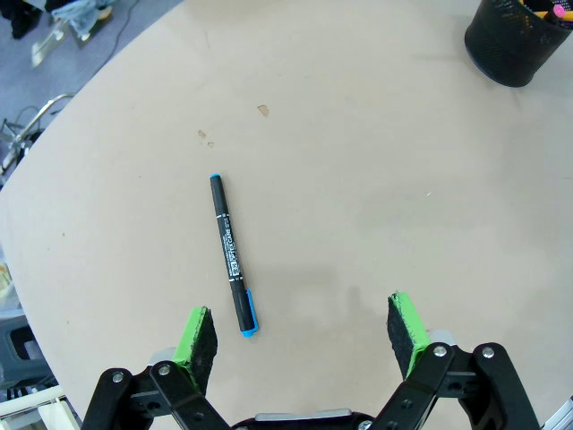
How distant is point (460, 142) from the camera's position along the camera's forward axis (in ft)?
0.772

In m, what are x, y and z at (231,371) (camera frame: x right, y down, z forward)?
(-0.046, 0.126, 0.249)

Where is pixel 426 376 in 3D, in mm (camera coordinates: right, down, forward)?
(42, 47, 83)

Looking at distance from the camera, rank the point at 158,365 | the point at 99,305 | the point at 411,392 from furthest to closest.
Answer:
the point at 99,305 > the point at 158,365 > the point at 411,392

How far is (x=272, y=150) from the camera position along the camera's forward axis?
26.1 cm

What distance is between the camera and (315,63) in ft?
0.861

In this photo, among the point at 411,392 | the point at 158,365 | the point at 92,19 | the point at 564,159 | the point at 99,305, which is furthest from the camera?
the point at 92,19

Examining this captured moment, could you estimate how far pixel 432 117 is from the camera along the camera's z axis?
9.49 inches

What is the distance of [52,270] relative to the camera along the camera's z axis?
11.47 inches

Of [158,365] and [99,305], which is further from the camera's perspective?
[99,305]

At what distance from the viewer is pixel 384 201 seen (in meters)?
0.242

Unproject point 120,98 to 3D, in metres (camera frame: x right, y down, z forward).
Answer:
(-0.175, -0.128, 0.295)

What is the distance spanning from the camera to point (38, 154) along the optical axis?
0.312 meters

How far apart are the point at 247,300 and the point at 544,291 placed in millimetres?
254

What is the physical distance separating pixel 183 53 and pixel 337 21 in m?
0.155

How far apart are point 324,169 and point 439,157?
0.094 metres

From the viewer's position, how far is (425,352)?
0.095 metres

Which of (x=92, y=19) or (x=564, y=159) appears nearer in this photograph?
(x=564, y=159)

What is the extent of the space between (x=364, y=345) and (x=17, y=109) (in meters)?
2.400

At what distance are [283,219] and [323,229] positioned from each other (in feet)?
0.106

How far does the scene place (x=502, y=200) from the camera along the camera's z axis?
225mm

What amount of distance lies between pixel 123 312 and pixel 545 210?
392mm

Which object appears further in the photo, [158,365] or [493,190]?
[493,190]
